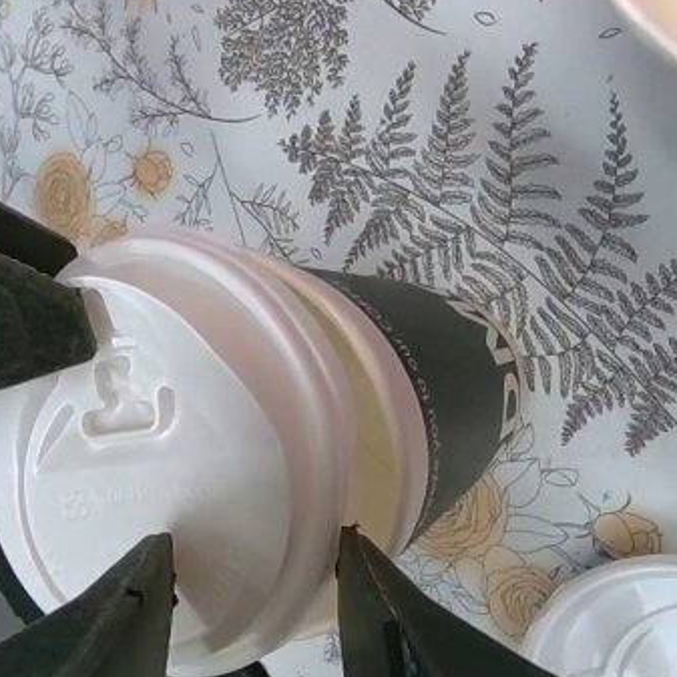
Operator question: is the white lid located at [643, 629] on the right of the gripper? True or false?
True
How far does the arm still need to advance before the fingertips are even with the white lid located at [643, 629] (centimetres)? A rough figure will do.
2 centimeters
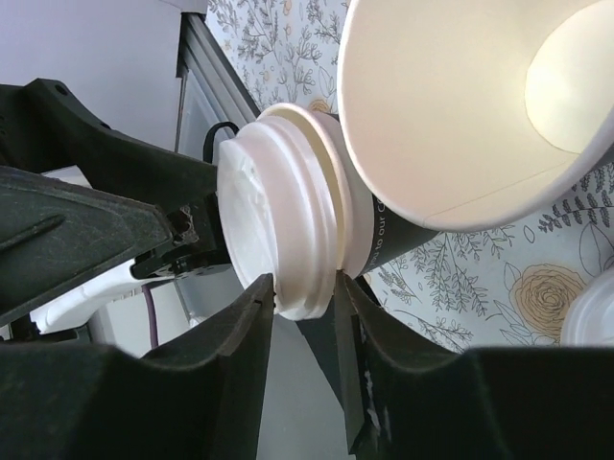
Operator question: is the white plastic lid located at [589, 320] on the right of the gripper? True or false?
True
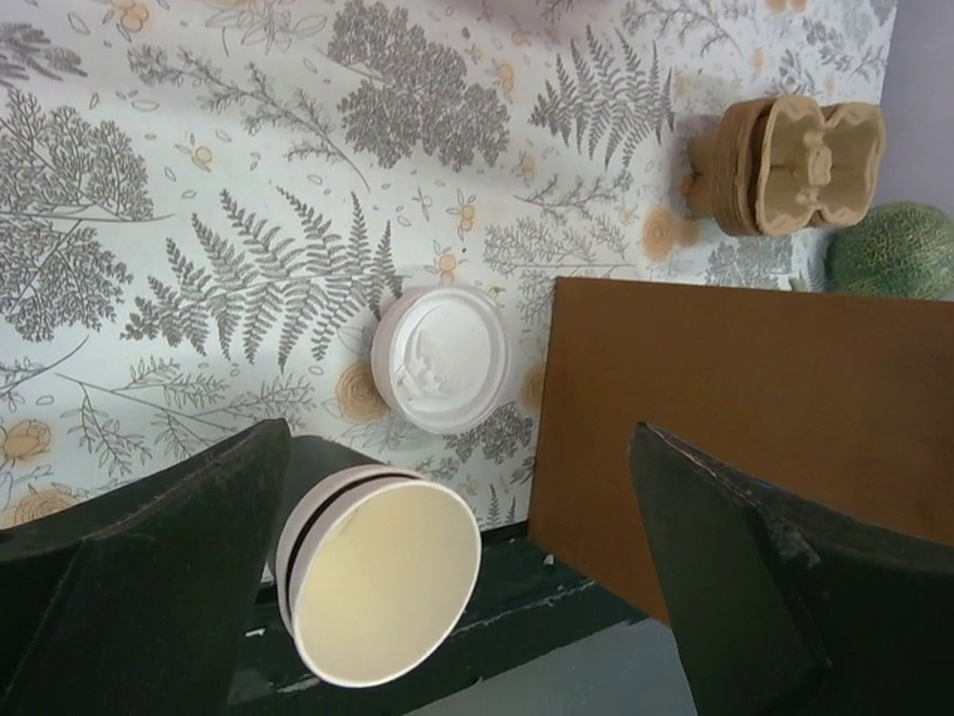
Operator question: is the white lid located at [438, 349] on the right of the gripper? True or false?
False
